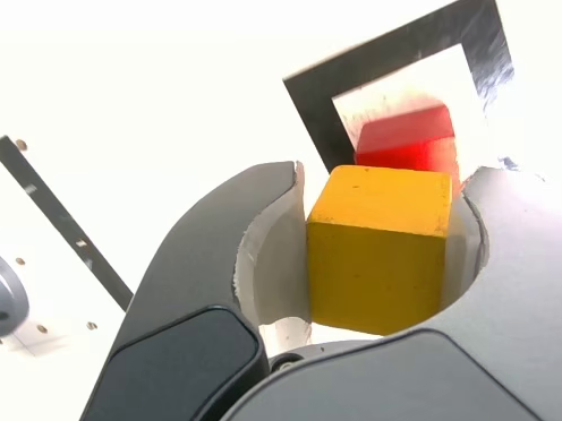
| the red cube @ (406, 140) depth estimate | 6.8 inches |
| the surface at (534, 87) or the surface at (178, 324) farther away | The surface at (534, 87) |
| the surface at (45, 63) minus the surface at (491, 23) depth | 2.5 inches |
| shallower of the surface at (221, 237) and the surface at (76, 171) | The surface at (221, 237) |
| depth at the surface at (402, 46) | 7.5 inches |
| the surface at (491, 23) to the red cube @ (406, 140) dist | 2.4 inches |
